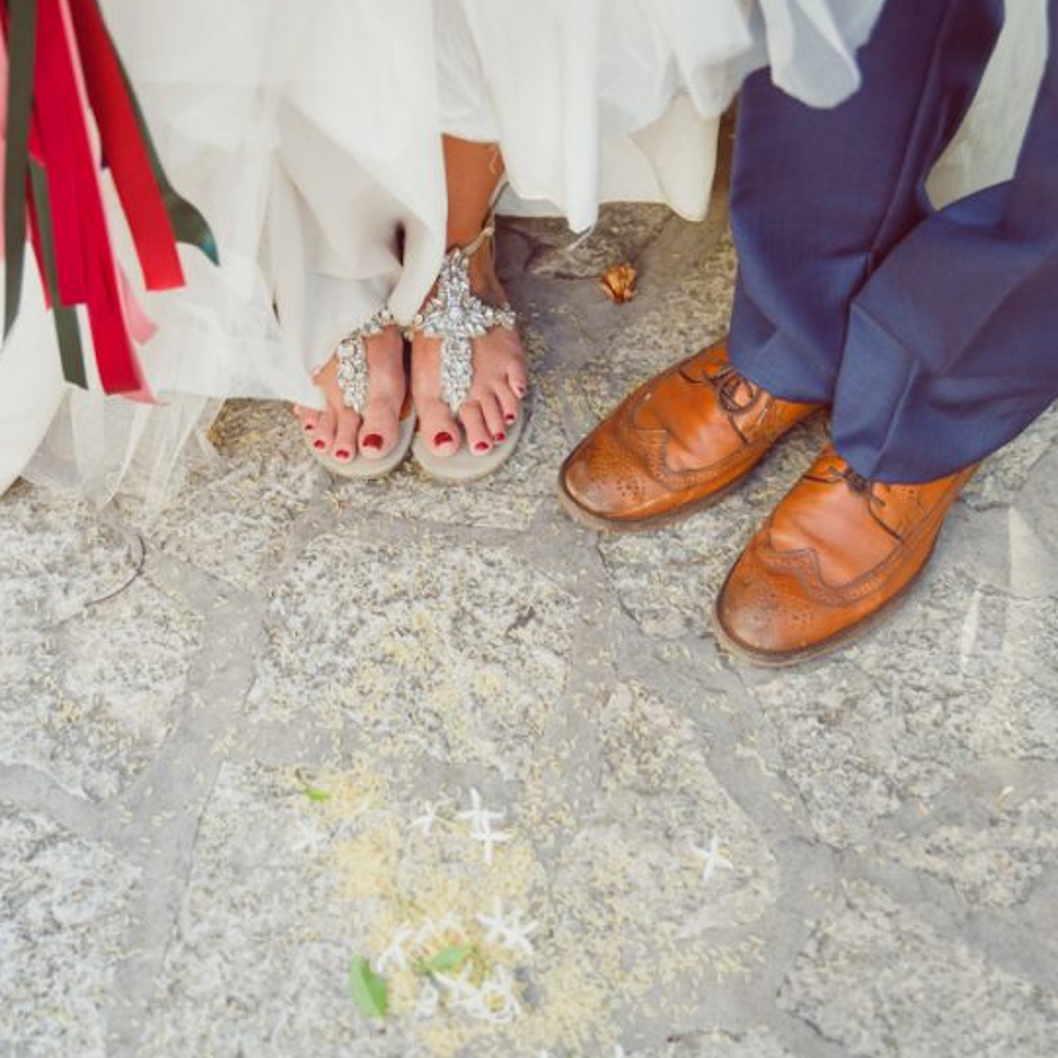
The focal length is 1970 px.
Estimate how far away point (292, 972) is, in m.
1.415
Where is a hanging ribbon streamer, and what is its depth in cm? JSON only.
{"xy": [49, 96], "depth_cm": 126.7}
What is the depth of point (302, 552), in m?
1.645
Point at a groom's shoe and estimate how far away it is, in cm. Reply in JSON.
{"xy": [830, 562], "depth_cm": 154.6}
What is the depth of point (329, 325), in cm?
166.5
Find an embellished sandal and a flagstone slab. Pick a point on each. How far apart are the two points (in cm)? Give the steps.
Embellished sandal: at (456, 366), depth ≈ 169.7 cm
Flagstone slab: at (656, 867), depth ≈ 144.7 cm
Offset in the image plane ≈ 40.5 cm
Depth offset = 169.7 - 144.7 = 25.0 cm
Straight-line distance = sqrt(offset in the image plane^2 + depth offset^2) = sqrt(40.5^2 + 25.0^2) = 47.6 cm
